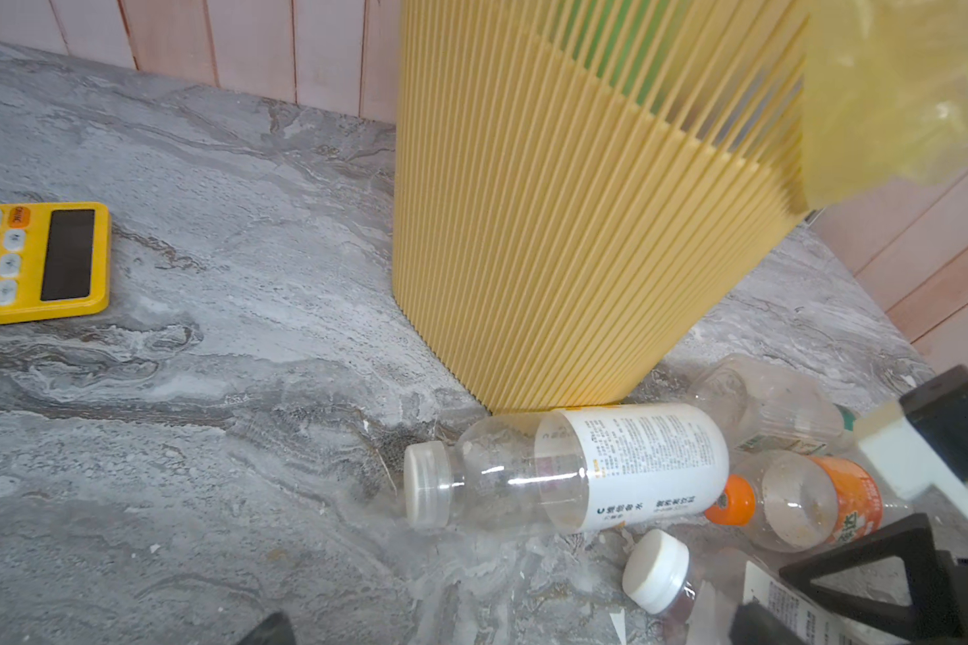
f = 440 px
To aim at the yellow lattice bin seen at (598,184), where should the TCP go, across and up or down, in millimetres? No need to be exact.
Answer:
right by 31; up by 73
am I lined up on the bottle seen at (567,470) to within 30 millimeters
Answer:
No
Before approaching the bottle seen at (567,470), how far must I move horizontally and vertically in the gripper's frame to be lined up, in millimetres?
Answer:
right by 27; down by 55
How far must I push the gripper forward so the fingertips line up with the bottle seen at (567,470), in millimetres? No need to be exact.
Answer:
120
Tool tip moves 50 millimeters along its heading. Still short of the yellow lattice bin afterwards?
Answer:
Yes
